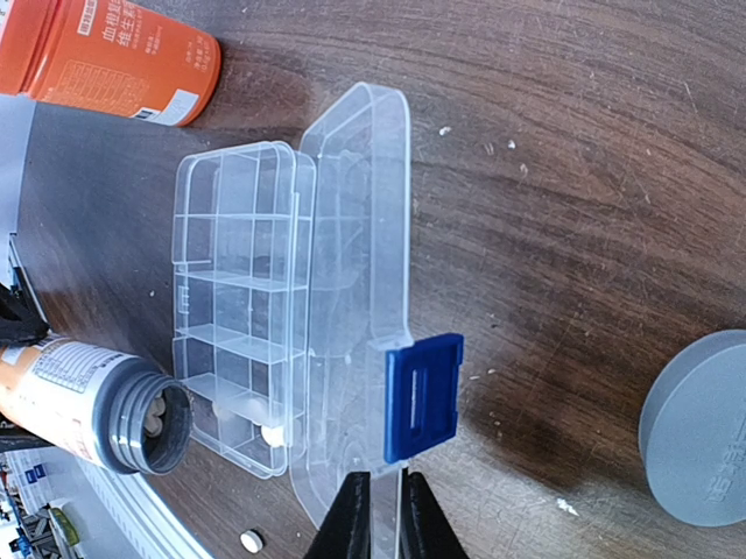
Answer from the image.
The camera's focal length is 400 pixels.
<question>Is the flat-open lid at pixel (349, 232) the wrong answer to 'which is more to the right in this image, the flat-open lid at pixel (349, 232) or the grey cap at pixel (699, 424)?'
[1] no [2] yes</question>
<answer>2</answer>
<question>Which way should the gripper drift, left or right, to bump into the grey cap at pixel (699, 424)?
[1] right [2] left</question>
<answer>1</answer>
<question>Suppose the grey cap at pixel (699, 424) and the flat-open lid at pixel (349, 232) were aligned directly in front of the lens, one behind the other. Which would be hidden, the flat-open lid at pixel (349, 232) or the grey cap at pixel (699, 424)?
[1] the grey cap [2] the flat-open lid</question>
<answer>2</answer>
